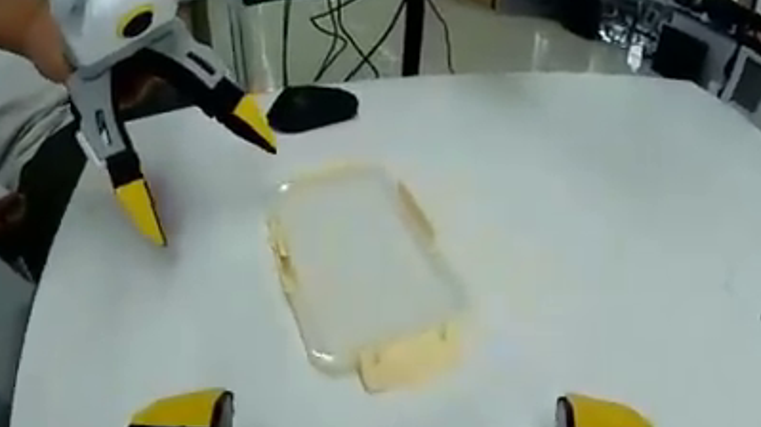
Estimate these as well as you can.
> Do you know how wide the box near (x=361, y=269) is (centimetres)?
About 11.3 cm.
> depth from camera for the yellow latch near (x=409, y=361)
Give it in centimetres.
About 21.9 cm.
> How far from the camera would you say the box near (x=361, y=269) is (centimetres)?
About 27.5 cm.
